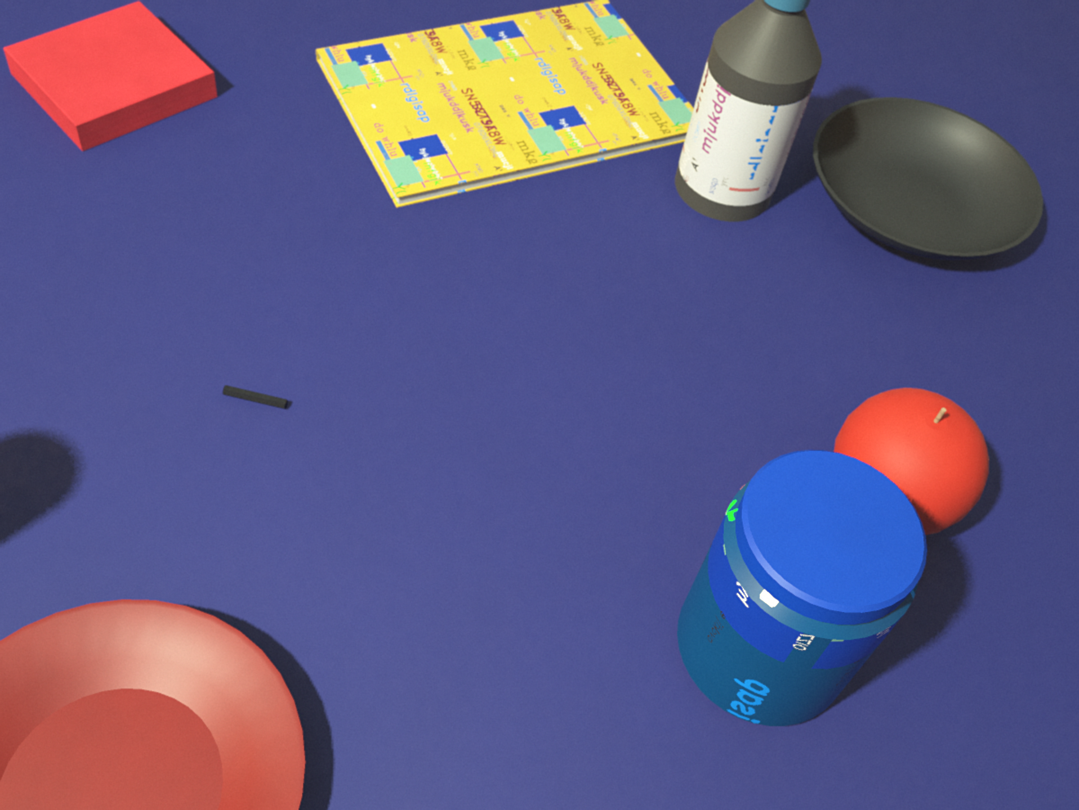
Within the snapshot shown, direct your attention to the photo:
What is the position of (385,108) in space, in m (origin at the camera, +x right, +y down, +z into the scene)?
(-0.108, -0.207, 0.793)

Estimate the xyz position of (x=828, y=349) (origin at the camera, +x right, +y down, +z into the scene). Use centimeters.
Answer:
(18.2, -3.5, 71.7)

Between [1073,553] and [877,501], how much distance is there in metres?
0.216

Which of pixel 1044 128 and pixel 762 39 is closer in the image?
pixel 762 39

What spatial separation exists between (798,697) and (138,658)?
30.8 cm

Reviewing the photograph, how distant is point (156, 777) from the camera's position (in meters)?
0.507

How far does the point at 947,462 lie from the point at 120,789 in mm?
427

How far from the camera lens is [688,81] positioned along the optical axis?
2.849ft

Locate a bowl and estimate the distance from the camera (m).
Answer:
[926,178], 0.825 m

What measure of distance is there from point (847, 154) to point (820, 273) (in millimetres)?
117

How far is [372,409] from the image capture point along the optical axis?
2.124ft

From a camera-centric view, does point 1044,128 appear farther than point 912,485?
Yes

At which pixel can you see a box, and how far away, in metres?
[111,74], 0.761 metres

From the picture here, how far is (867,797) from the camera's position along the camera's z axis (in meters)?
0.544

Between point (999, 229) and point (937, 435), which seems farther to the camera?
point (999, 229)

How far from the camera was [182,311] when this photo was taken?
0.674 meters

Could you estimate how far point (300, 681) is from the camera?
54.6cm

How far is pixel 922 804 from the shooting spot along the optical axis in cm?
54.5

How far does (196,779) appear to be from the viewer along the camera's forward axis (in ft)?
1.668
